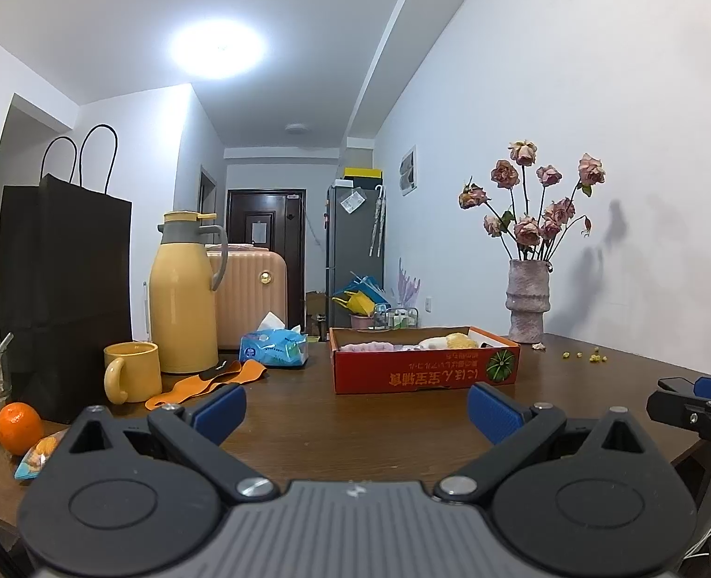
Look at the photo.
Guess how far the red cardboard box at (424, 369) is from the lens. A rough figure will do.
0.54 m
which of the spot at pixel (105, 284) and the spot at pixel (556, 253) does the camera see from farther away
The spot at pixel (556, 253)
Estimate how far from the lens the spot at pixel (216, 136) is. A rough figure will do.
3.94 m
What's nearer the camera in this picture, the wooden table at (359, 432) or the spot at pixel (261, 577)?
The spot at pixel (261, 577)
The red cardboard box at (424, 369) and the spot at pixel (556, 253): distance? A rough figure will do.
0.83 m
